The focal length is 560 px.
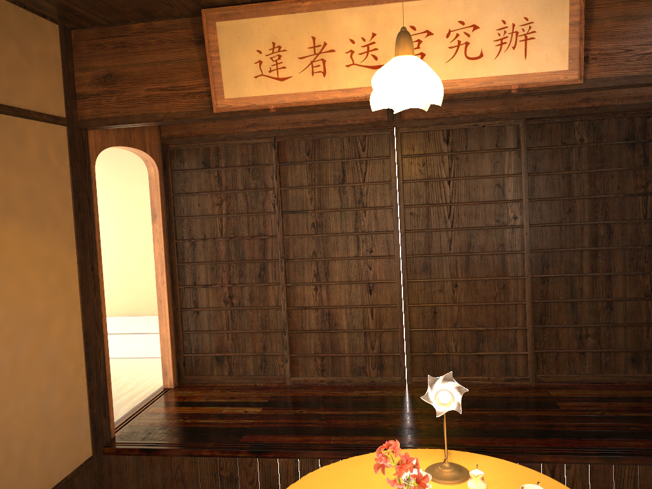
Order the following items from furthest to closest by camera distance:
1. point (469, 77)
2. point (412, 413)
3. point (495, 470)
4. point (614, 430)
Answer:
point (412, 413) → point (614, 430) → point (469, 77) → point (495, 470)

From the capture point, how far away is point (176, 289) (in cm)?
471

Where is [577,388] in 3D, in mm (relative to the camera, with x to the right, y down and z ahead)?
(1842, 1177, 4138)

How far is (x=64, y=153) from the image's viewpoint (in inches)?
131

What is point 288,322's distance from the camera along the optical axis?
4536mm

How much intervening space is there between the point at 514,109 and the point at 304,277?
2.04 m

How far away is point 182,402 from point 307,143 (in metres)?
2.21

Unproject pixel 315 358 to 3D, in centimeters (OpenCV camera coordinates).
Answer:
(-8, 105, 454)

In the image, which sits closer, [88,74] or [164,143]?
[88,74]

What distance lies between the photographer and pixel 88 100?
3439mm

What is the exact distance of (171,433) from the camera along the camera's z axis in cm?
373

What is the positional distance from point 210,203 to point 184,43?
159 cm

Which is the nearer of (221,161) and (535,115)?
(535,115)

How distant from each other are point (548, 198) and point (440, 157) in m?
0.85

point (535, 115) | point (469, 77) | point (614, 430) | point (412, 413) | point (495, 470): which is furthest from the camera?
point (535, 115)

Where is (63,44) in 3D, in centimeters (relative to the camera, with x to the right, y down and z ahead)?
(-156, -109, 334)

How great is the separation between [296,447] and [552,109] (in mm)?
2953

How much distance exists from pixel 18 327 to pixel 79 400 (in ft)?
2.33

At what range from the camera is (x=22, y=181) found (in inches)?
116

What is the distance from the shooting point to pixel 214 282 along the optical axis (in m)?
4.67

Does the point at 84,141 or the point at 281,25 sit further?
the point at 84,141

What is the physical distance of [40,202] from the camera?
309cm

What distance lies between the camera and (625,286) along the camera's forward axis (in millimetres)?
4185
